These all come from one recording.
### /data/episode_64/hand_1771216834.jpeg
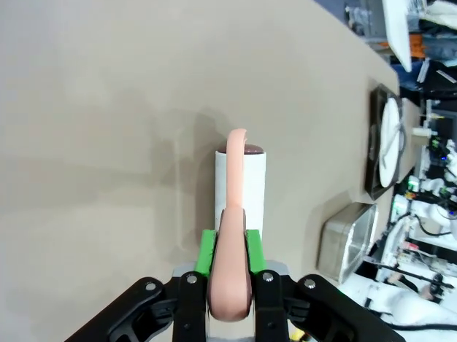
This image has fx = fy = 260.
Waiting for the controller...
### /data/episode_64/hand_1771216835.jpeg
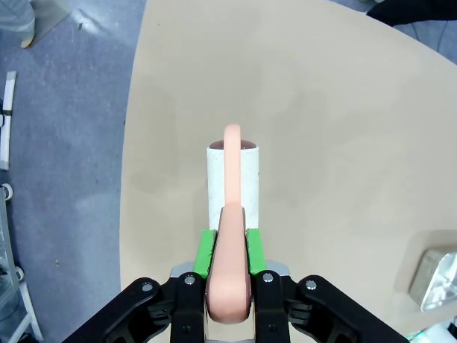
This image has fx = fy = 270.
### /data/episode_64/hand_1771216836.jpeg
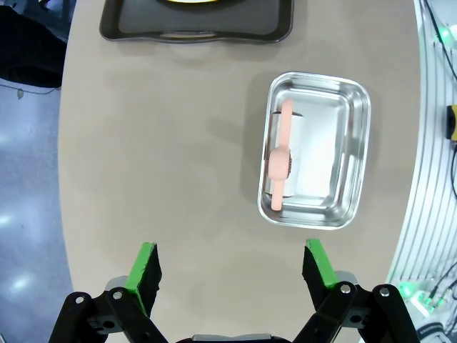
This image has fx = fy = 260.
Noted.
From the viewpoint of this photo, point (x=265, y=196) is 325 mm away.
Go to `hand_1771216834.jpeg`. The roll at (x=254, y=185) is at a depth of 206 mm.
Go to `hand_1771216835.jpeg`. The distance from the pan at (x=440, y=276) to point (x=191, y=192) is 565 mm.
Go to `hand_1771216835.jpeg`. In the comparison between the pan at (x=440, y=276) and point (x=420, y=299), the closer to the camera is point (x=420, y=299).
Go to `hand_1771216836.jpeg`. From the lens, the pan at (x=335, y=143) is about 340 mm away.
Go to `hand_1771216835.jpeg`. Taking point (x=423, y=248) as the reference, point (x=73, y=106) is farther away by 629 mm.
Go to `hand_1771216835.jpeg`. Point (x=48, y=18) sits 943 mm from the camera.
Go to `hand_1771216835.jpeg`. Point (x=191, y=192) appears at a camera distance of 329 mm.
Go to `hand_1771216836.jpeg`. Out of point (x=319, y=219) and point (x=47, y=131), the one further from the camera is point (x=47, y=131).
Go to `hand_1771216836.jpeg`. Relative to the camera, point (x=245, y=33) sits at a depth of 323 mm.
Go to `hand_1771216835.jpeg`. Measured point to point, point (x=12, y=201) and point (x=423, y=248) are 1590 mm apart.
